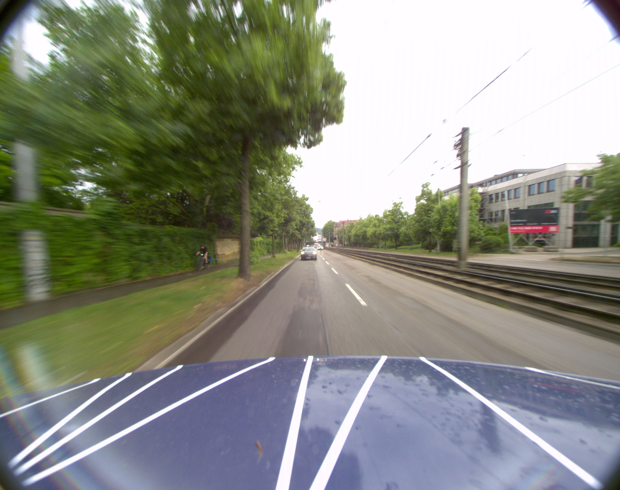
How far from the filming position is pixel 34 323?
468 cm

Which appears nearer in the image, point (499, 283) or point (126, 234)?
point (499, 283)

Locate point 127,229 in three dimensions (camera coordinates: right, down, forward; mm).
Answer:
(-7860, -778, 9310)

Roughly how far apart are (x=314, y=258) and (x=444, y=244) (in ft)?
90.1

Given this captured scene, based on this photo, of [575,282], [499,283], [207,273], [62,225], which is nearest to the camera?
[62,225]

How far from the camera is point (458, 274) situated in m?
10.1

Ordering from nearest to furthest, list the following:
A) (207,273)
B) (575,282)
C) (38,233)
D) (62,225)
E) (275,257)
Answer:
(38,233) < (62,225) < (575,282) < (207,273) < (275,257)

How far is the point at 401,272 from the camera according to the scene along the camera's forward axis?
11175 millimetres

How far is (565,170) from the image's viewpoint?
29211mm

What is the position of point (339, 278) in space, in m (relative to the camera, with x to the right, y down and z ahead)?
(1.39, 1.51, 10.65)

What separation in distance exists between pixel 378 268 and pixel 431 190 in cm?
2891

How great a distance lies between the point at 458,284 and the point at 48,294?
13113 millimetres

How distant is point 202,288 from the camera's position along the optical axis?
750cm

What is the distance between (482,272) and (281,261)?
13.6m

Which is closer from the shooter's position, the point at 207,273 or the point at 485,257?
the point at 207,273

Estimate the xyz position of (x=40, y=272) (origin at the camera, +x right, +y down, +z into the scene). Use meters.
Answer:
(-7.29, 0.66, 5.87)

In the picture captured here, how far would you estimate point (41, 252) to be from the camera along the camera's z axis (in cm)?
608

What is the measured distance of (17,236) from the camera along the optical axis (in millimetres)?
5531

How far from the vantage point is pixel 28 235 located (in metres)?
5.67

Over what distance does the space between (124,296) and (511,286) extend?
43.0 feet

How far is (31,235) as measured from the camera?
5.70 m

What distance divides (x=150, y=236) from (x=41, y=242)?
412cm
